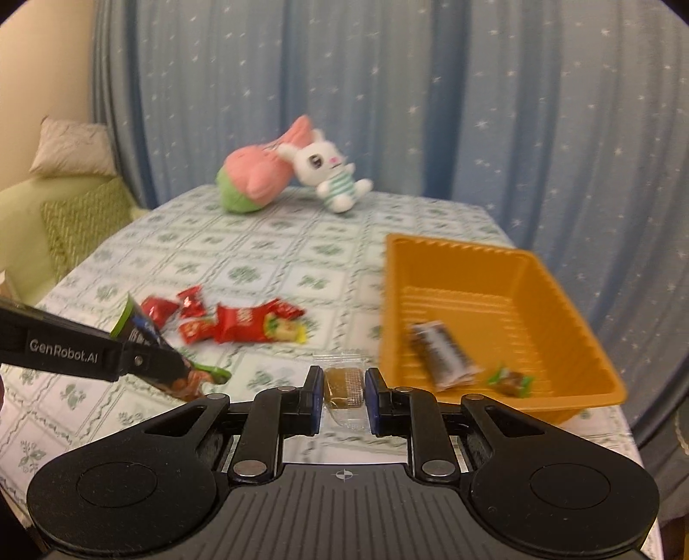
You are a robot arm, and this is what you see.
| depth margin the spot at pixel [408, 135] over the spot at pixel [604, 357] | 0.493 m. |
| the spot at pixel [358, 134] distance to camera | 0.833 m. |
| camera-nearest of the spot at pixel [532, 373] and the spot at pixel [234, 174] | The spot at pixel [532, 373]. |
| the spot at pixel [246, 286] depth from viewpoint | 0.412 m. |
